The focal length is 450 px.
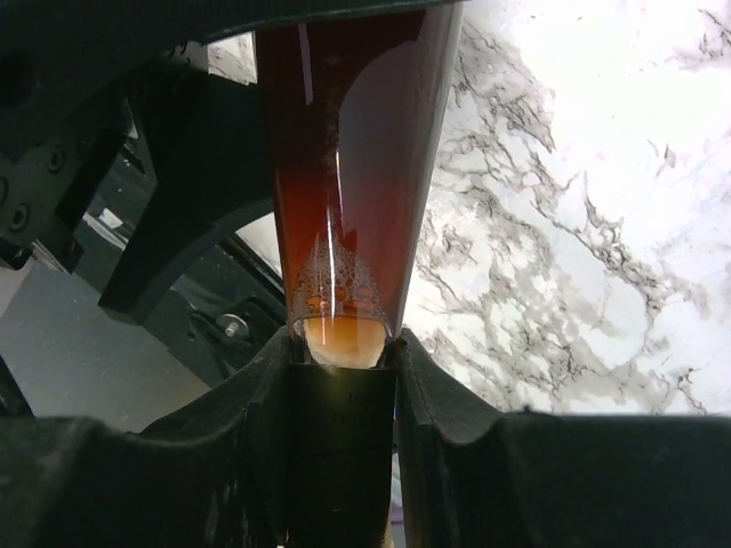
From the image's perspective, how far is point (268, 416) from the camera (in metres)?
0.077

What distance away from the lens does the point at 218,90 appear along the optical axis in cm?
17.2

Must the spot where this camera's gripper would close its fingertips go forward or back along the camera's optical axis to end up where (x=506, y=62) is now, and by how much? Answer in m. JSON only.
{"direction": "forward", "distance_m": 0.102}

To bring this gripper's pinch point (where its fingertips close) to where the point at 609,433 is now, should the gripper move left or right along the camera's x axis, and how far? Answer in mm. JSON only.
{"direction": "right", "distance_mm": 24}

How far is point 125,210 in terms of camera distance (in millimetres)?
343

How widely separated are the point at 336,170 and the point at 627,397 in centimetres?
35.1

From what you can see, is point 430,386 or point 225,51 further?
point 225,51

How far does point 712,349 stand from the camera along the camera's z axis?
322 millimetres

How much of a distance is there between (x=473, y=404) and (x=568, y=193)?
0.786ft

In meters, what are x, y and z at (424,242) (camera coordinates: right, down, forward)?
(0.039, -0.024, 0.316)

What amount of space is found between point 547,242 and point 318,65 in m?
0.243

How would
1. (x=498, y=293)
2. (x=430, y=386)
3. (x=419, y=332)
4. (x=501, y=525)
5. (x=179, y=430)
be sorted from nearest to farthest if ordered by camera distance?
(x=501, y=525), (x=179, y=430), (x=430, y=386), (x=498, y=293), (x=419, y=332)

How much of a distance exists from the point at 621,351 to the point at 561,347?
4.4 cm

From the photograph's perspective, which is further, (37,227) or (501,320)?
(501,320)

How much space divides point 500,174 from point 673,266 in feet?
0.437

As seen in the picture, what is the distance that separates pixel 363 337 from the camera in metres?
0.117

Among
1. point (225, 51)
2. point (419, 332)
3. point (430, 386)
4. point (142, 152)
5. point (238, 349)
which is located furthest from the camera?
point (238, 349)

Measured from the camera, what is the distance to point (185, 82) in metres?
0.153

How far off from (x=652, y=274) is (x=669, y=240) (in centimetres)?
2.6

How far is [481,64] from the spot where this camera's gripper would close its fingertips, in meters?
0.189

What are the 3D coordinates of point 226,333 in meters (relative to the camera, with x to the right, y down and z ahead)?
(-0.122, 0.049, 0.385)

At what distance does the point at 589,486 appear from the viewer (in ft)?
0.100

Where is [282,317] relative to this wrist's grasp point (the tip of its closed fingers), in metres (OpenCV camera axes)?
(-0.065, 0.014, 0.219)

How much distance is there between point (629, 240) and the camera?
29.1cm

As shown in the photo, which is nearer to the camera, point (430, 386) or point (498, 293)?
point (430, 386)

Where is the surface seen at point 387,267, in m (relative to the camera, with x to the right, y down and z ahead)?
(0.005, -0.002, 0.114)

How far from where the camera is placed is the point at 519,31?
0.797 feet
